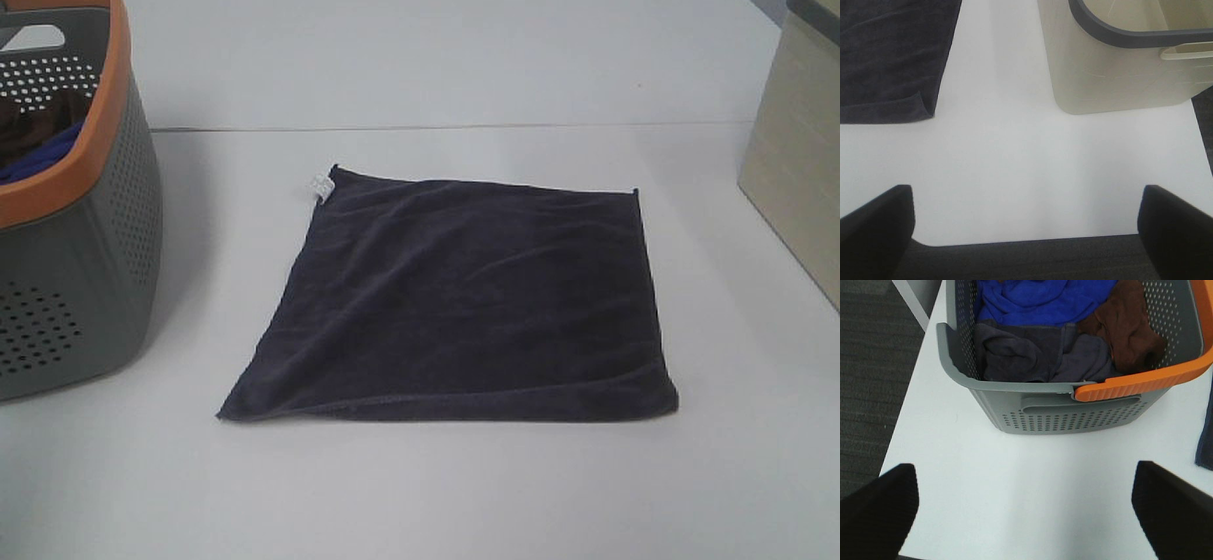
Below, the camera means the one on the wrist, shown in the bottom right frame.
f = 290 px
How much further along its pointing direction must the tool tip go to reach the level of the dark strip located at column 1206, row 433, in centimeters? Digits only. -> 26.8
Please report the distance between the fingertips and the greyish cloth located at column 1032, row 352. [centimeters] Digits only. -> 30.1
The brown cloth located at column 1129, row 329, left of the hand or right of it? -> right
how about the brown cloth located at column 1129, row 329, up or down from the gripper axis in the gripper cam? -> up
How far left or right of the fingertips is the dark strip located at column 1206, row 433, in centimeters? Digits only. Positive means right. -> 26.1
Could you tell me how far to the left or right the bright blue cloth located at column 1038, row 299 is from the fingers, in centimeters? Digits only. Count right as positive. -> 2.7
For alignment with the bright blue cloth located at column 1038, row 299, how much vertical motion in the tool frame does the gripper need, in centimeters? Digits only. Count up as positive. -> 6.9
